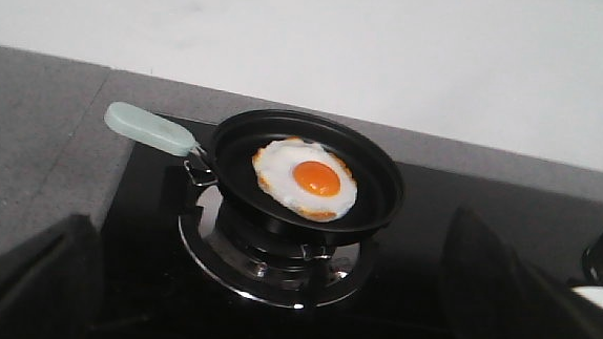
What is the maximum extent of the light green handle?
Answer: 6.4 centimetres
depth of the frying pan
Answer: 46.2 centimetres
